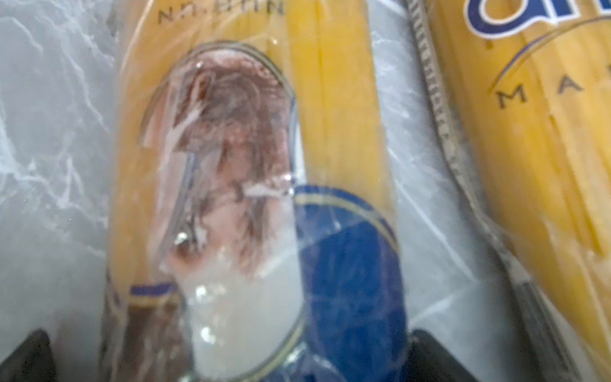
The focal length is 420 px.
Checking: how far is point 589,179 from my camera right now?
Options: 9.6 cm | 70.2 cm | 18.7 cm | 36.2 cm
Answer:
9.6 cm
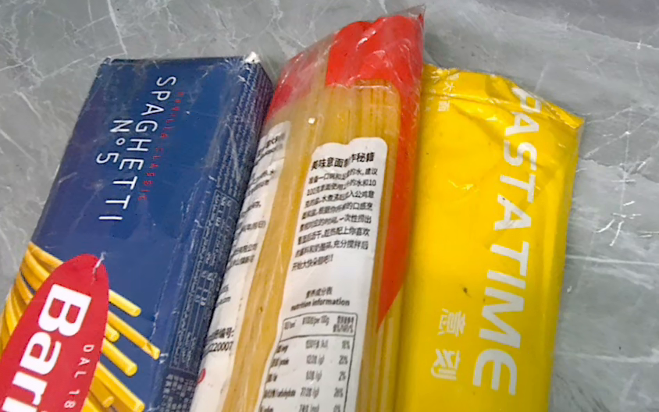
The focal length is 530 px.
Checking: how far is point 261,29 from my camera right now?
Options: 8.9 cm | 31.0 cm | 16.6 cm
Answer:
31.0 cm
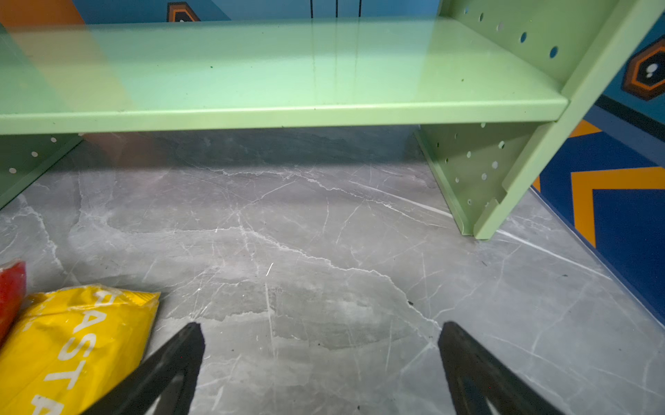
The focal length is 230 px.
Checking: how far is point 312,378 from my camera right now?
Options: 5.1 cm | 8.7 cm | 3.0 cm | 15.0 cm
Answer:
15.0 cm
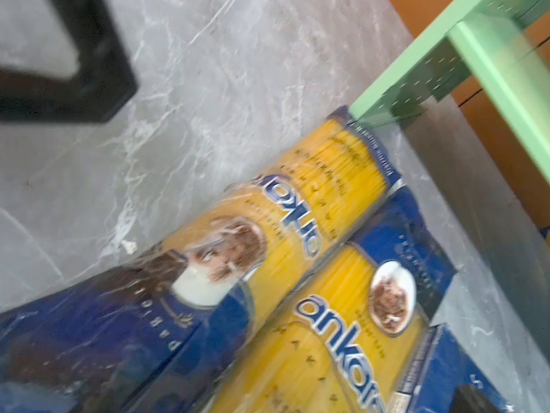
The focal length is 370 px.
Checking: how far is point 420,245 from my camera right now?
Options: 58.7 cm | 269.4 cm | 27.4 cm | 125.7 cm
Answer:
27.4 cm
